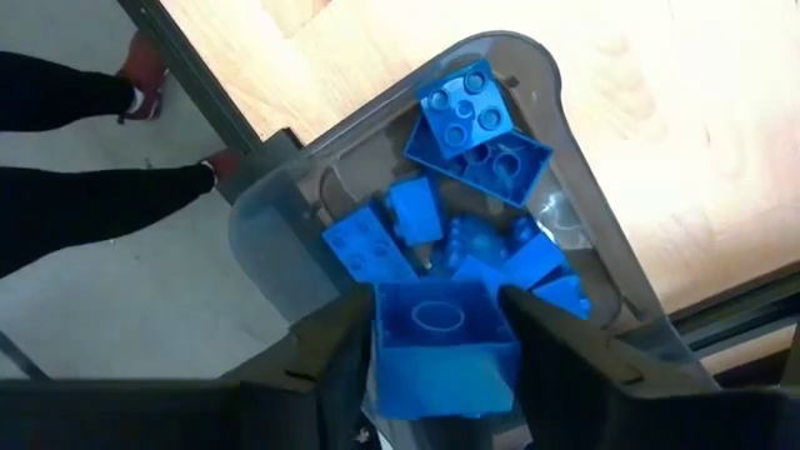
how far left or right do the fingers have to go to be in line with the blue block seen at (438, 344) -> 0.3 cm left
